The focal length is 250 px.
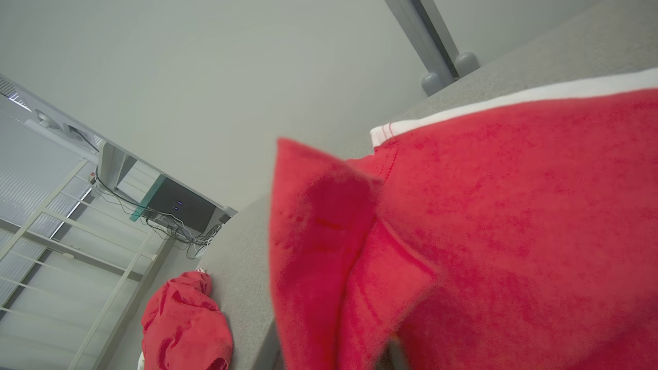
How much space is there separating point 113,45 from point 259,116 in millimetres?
396

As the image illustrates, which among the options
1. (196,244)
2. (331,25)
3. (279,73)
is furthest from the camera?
(196,244)

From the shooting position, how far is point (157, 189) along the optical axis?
1796 millimetres

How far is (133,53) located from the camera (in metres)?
0.628

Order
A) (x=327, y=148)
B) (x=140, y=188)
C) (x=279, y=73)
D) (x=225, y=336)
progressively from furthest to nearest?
1. (x=140, y=188)
2. (x=327, y=148)
3. (x=279, y=73)
4. (x=225, y=336)

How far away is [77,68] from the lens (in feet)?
2.261

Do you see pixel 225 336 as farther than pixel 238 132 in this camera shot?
No

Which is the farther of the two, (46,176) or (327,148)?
(46,176)

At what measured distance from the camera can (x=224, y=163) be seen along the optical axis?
915mm

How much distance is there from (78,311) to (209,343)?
295.8cm

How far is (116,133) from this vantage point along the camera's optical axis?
34.97 inches

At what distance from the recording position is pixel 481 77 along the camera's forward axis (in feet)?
0.791

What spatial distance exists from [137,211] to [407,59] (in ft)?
6.148

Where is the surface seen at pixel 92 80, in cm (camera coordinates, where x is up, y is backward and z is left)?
(36.6, -71.5, 69.5)

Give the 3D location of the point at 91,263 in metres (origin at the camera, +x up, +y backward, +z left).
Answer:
(-0.538, -2.260, 2.182)

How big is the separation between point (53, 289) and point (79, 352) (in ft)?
1.958

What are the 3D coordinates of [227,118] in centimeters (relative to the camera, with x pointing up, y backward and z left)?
(25.7, -74.8, 29.9)

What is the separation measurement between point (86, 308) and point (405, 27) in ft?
10.441

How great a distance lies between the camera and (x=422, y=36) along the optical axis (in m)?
0.499

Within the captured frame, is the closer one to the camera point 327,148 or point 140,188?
point 327,148

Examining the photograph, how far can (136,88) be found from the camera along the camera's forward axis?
0.715m

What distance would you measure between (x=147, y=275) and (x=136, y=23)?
2.541 m

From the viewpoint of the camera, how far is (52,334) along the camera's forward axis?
2.027 meters
